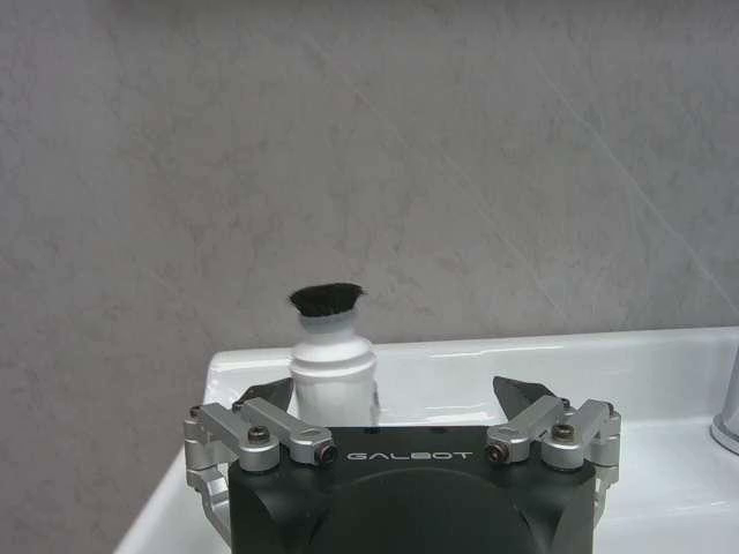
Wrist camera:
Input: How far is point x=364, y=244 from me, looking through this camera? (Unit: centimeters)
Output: About 36.2 cm
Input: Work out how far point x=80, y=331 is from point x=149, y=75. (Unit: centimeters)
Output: About 20.6 cm
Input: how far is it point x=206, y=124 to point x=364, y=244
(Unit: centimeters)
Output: About 14.7 cm
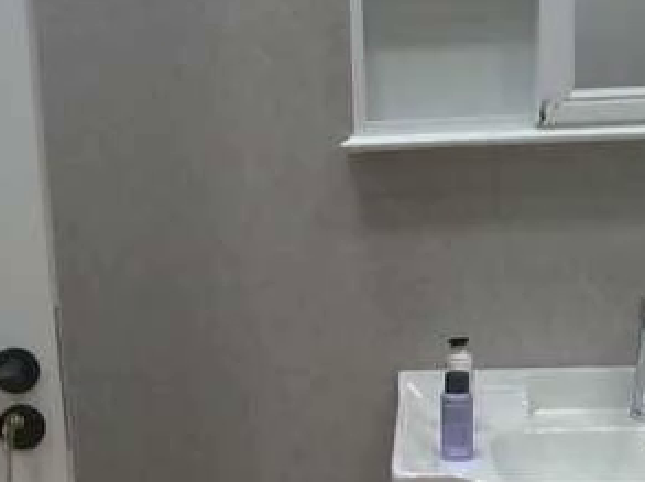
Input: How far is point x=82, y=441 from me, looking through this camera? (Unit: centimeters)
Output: About 154.6 cm
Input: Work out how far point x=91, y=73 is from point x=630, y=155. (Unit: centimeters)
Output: About 89.6 cm
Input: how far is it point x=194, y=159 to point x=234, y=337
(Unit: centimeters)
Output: About 31.0 cm
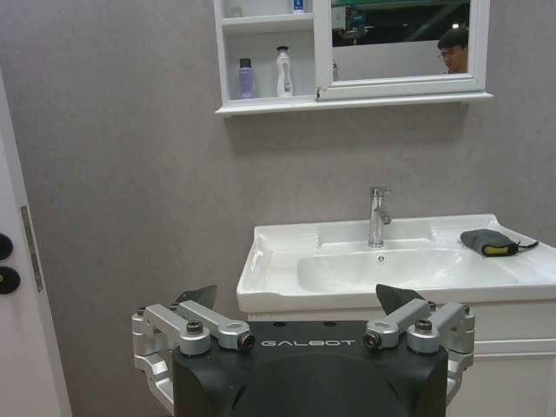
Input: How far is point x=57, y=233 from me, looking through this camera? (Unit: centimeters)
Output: About 121.1 cm
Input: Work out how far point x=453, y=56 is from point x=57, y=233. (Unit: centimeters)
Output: About 141.4 cm
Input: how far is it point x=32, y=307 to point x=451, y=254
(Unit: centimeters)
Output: About 106.7 cm
